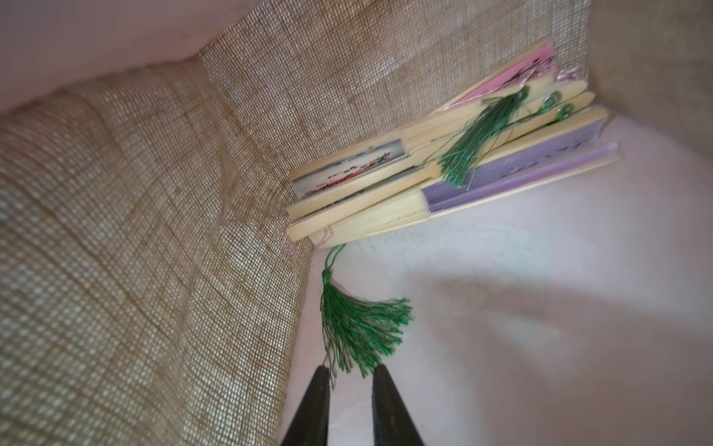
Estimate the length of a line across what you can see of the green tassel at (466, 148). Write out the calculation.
Physical span ≈ 6.9 cm
Opposite edges: (444, 179), (507, 95)
Apparent span = √((507 − 444)² + (179 − 95)²) = 105 px
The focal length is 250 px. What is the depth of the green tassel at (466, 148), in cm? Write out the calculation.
Depth = focal length × physical span / apparent span = 250 × 6.9 / 105 = 16.4 cm
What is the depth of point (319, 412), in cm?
7.0
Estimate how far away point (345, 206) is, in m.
0.196
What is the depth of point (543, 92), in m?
0.163
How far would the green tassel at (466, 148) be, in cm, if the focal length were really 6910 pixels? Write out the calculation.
Depth = focal length × physical span / apparent span = 6910 × 6.9 / 105 = 454.1 cm
